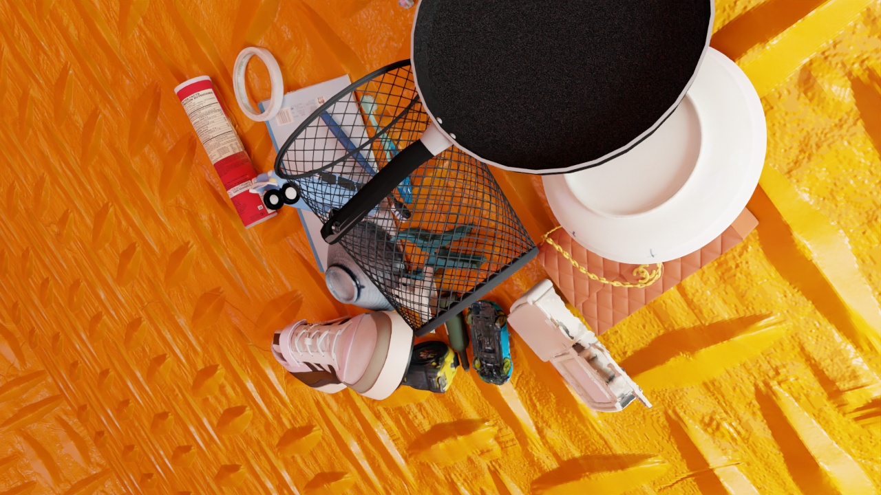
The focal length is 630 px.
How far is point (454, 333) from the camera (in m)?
0.761
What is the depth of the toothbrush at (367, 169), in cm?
74.9
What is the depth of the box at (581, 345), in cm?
59.6
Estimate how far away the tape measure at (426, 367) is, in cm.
79.4
